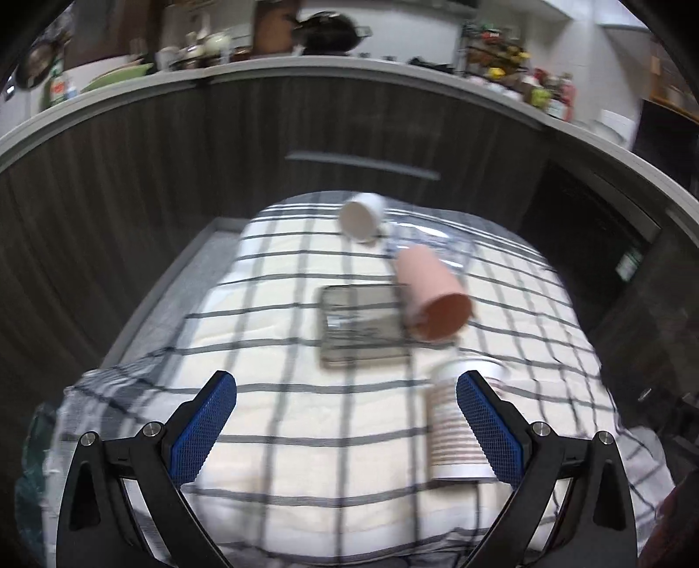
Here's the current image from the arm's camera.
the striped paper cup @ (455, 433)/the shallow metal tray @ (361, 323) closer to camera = the striped paper cup
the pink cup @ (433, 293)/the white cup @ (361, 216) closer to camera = the pink cup
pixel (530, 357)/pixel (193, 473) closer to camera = pixel (193, 473)
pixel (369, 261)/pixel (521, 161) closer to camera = pixel (369, 261)
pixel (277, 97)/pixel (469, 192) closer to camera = pixel (277, 97)
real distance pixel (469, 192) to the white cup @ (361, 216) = 781 mm
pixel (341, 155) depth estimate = 929 mm
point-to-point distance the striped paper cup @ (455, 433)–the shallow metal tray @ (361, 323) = 153 mm
